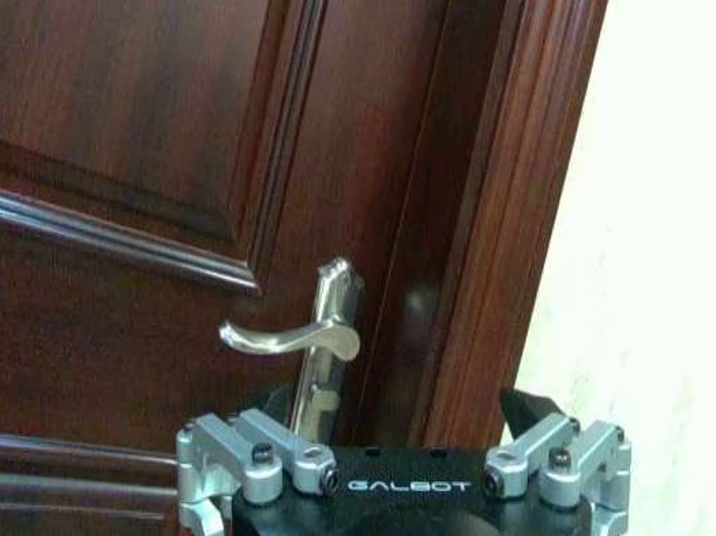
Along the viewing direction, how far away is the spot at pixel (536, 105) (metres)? 0.329 metres.
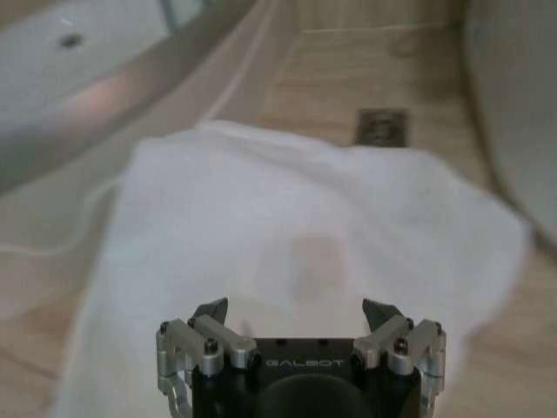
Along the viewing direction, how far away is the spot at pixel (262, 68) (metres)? 0.649 metres.
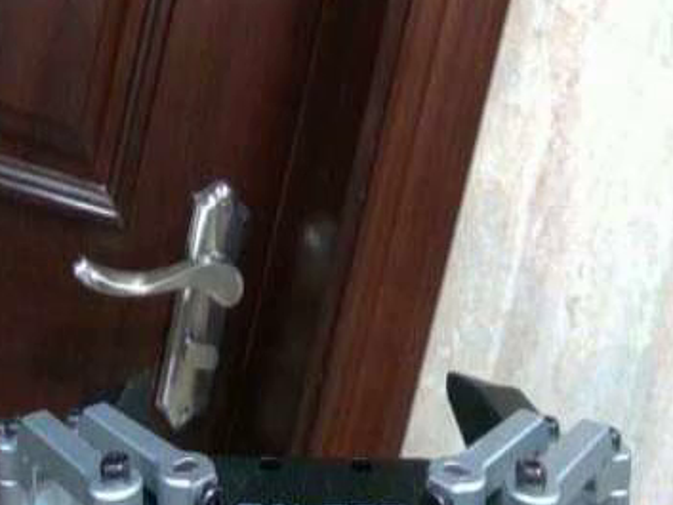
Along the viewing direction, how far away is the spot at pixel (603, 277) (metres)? 0.513 metres.
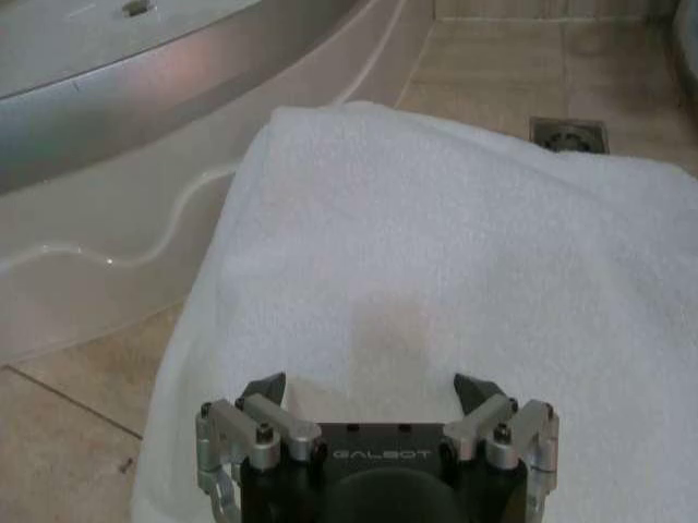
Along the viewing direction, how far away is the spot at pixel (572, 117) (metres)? 0.545 metres.
